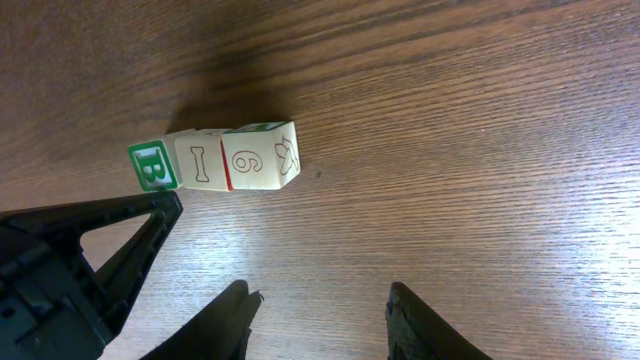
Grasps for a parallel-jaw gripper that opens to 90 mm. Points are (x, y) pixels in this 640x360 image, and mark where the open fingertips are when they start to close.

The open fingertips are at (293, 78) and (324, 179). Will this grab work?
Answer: No

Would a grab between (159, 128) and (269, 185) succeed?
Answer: No

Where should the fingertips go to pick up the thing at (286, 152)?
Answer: [[207, 108], [240, 195]]

